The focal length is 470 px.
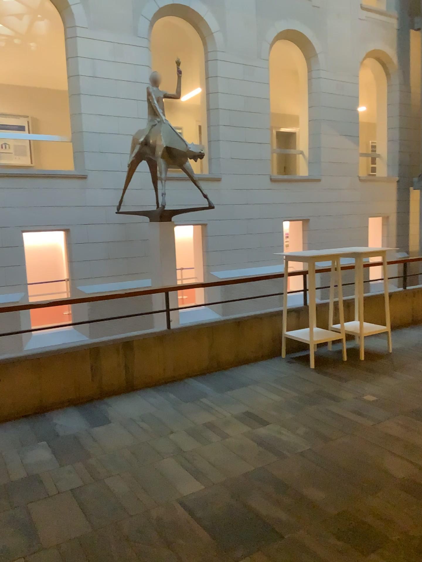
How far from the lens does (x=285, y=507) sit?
2.51 meters

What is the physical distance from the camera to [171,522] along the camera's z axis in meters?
2.41

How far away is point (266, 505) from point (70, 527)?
103 centimetres

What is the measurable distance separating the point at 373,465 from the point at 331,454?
267mm

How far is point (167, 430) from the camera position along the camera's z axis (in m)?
3.49

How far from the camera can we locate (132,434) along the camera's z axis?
343 centimetres

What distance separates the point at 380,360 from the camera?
5.00 m

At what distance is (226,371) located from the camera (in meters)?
4.97

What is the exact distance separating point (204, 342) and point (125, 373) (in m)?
0.90

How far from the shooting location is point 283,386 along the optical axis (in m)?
4.35

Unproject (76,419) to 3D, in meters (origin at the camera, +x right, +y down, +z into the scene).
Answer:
(-1.07, 1.16, 3.75)

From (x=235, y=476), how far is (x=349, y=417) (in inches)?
47.1

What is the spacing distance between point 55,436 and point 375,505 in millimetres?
2239

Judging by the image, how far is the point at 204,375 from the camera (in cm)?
482

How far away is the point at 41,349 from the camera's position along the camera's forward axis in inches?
162

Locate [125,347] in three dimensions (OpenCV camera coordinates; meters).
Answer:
(-0.80, 0.68, 4.42)

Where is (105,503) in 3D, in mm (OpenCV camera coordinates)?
(-586, 1278, 2617)
